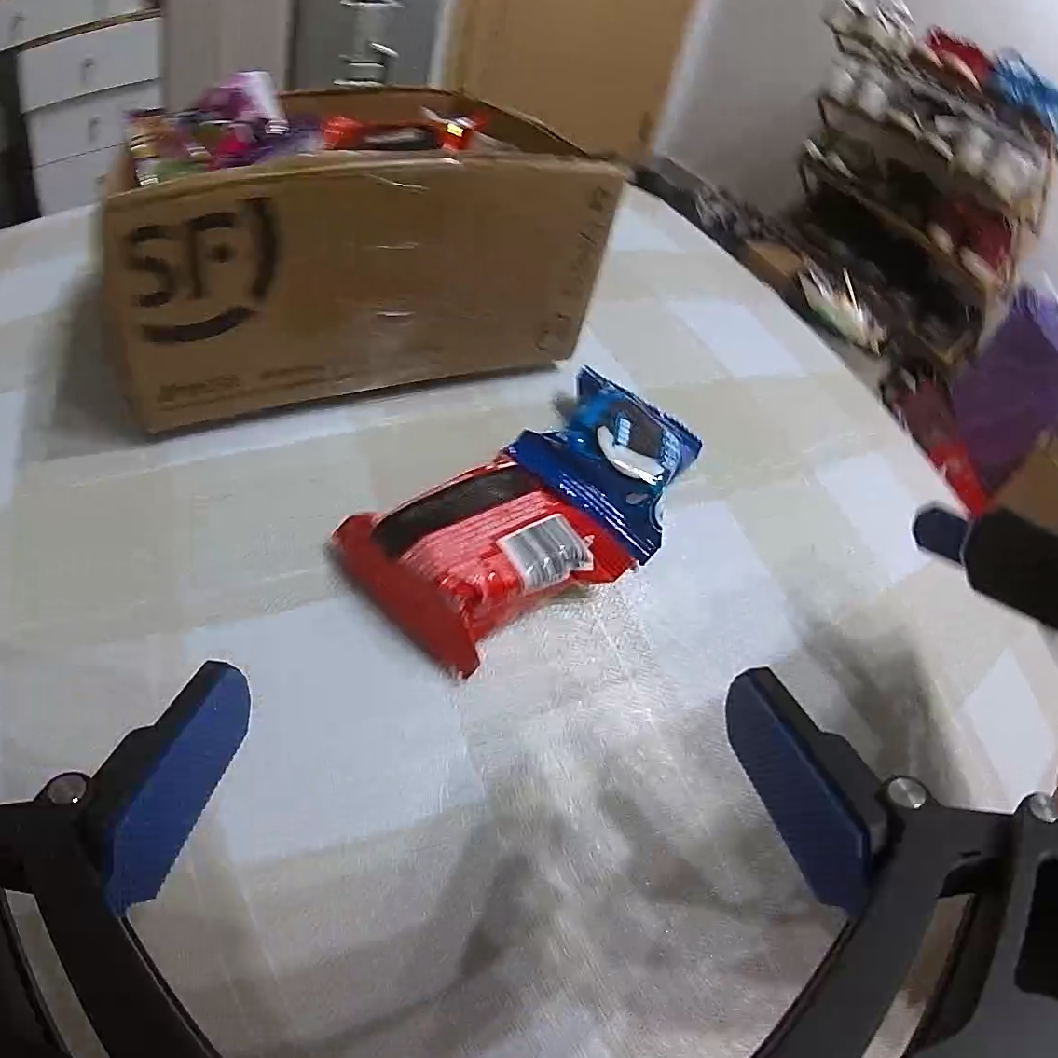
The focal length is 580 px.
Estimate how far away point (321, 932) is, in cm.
12.5
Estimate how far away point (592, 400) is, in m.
0.24
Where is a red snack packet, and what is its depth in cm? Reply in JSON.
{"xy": [454, 563], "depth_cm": 18.5}
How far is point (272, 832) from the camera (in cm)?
14.1
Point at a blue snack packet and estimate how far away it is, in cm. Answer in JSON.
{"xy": [614, 459], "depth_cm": 22.0}
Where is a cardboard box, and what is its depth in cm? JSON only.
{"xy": [309, 277], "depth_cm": 19.4}
